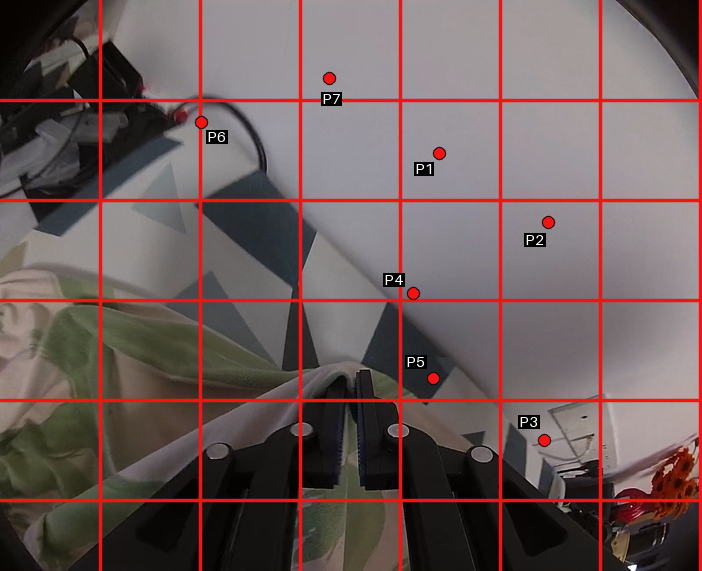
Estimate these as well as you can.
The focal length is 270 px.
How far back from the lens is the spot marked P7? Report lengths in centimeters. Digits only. 14.1
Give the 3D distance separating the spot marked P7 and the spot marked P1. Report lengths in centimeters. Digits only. 9.4
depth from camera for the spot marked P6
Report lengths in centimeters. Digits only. 19.3
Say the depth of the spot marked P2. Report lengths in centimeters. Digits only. 14.3
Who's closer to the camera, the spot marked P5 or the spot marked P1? spot marked P1
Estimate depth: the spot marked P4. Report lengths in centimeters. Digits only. 24.0
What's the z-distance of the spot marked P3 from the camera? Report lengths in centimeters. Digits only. 28.7
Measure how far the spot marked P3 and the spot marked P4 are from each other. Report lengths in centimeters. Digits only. 32.3
